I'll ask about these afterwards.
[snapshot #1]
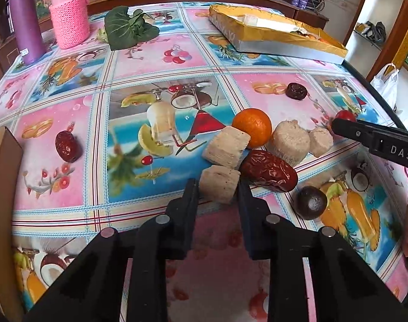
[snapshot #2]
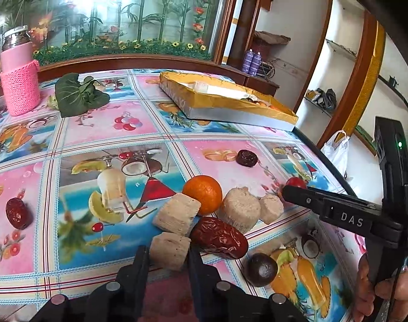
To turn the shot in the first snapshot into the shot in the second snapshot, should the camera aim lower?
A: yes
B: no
B: no
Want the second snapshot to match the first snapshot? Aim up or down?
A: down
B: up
A: down
